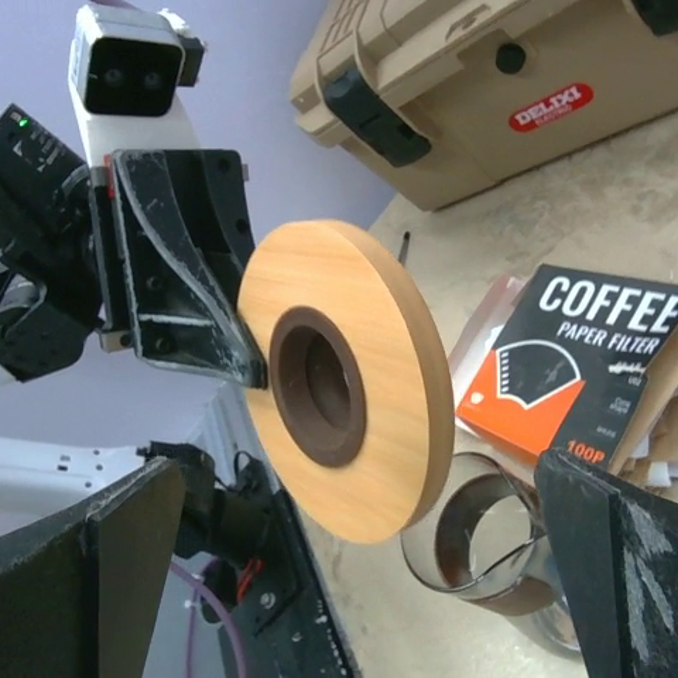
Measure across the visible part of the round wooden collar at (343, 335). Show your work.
True size ≈ 11.7 cm
Endpoints: (333, 221), (363, 542)
Apparent size = sqrt((363 - 333)^2 + (542 - 221)^2) = 322 px
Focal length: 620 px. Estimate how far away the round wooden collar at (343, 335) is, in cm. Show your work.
Distance from the camera = focal length * true size / apparent size = 620 * 11.7 / 322 = 22.5 cm
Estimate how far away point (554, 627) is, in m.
0.367
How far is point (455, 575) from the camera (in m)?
0.340
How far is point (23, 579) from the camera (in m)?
0.081
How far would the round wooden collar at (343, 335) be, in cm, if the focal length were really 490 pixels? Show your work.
Distance from the camera = focal length * true size / apparent size = 490 * 11.7 / 322 = 17.8 cm
